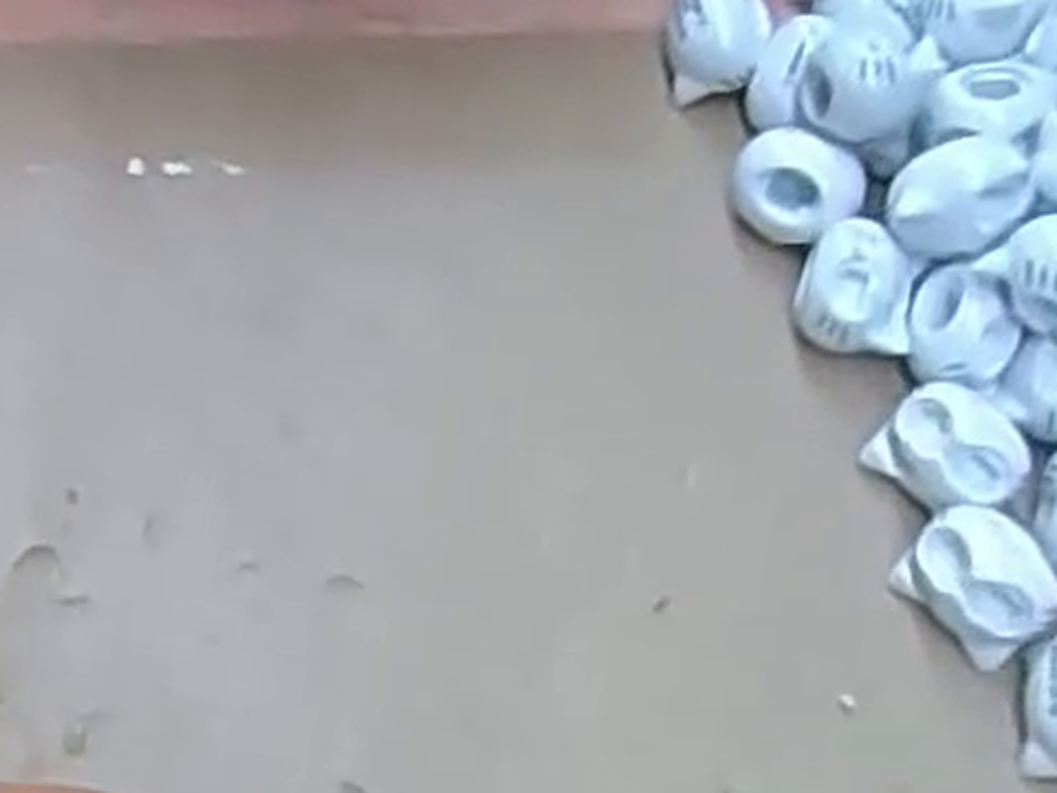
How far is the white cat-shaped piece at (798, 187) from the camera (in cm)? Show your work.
Endpoints: (729, 189), (867, 188)
True span: about 2.8 cm
Span in pixels = sqrt((867 - 729)^2 + (189 - 188)^2) = 138 px
Focal length: about 1630 px
Distance = focal length * true span / span in pixels = 1630 * 2.8 / 138 = 33.1 cm
